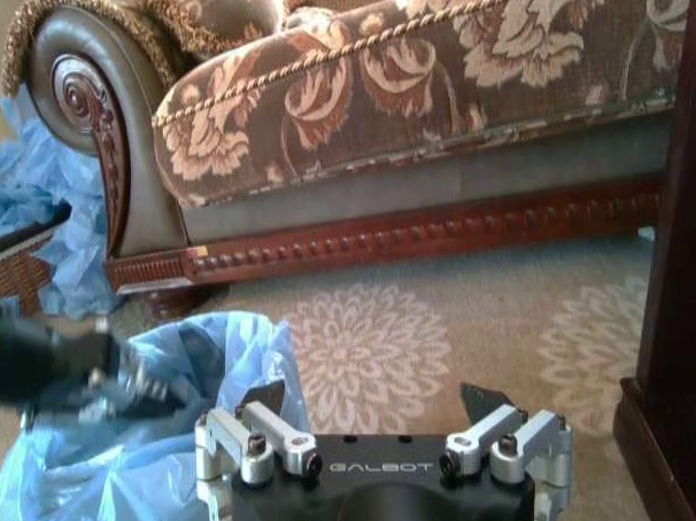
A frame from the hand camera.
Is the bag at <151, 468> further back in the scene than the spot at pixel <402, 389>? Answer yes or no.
no

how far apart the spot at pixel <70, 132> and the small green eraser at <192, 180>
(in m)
not found

